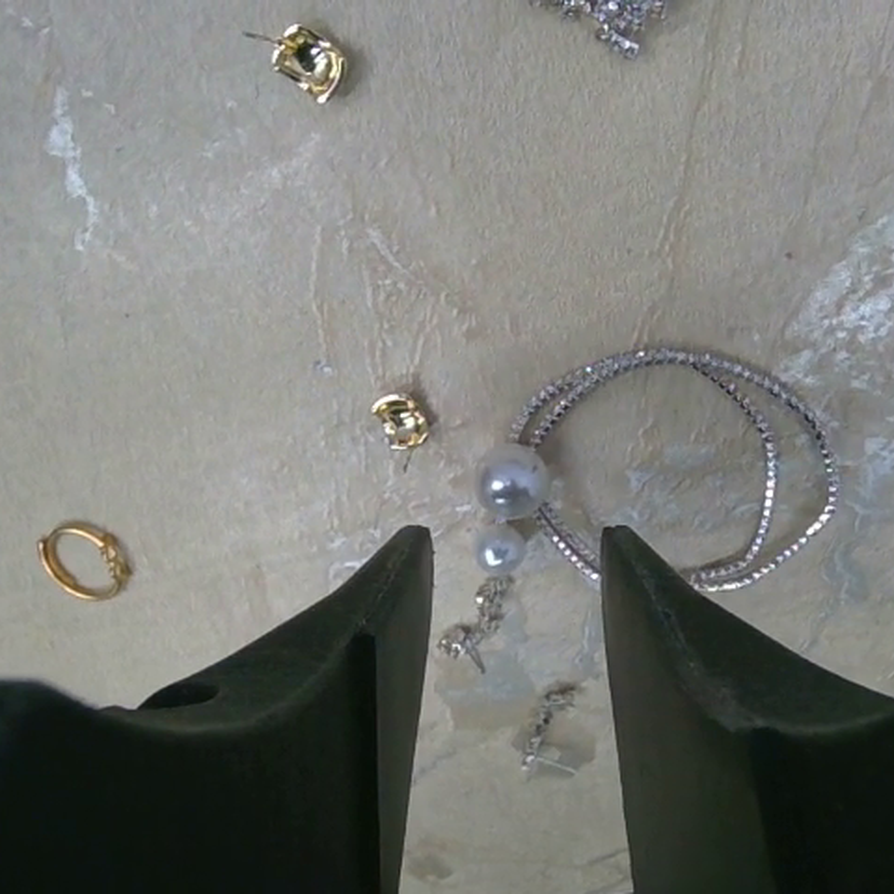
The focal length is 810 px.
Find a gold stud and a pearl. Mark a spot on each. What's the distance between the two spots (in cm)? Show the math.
Gold stud: pixel (308, 60), depth ≈ 14.2 cm
Pearl: pixel (511, 479), depth ≈ 16.5 cm
Difference across the image ≈ 8.3 cm
Depth difference = 16.5 − 14.2 = 2.3 cm
Straight-line distance = √(difference across the image² + depth difference²) = √(8.3² + 2.3²) = 8.6 cm
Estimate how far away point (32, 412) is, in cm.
18.3
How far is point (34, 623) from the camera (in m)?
0.212
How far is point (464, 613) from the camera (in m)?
0.196
